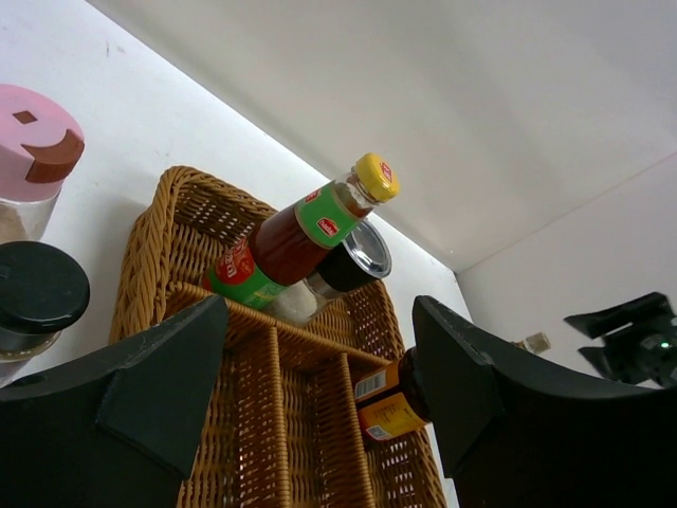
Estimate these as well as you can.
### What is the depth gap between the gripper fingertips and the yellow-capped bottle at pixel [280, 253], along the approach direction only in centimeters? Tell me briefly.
10.4 cm along the approach axis.

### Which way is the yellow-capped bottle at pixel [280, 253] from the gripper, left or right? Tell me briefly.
Left.

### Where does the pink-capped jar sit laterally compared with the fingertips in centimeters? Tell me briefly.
Probably 13.4 cm left.

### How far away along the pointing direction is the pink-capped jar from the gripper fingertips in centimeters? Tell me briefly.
8.6 cm more.

